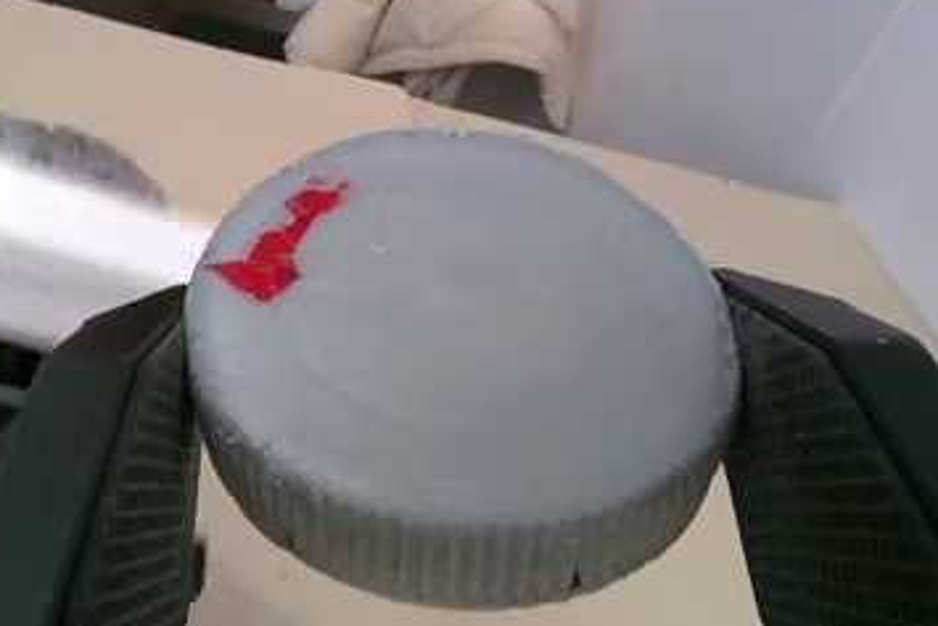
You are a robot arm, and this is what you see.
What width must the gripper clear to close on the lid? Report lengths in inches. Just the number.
1.8
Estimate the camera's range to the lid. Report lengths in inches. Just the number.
3.4
